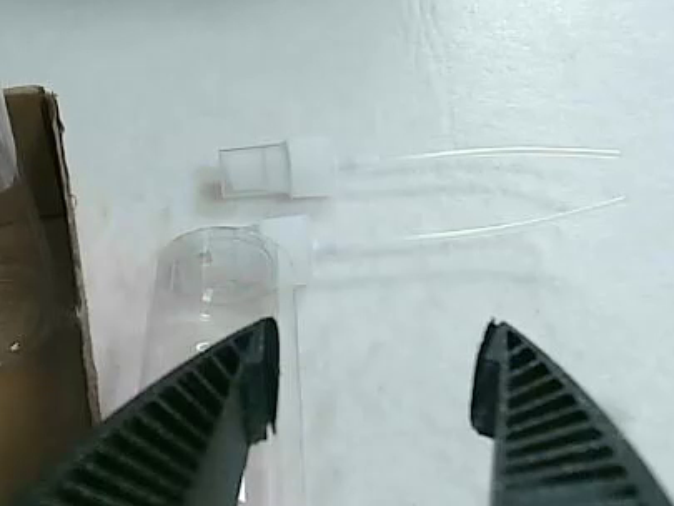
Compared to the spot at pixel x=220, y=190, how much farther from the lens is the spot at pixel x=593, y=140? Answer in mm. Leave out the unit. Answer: 45
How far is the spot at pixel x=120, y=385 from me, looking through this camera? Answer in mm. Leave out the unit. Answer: 218
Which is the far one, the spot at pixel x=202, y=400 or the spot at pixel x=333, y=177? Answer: spot at pixel x=333, y=177
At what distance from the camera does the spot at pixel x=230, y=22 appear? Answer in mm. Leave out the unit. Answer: 357
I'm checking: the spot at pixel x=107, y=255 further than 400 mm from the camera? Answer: no
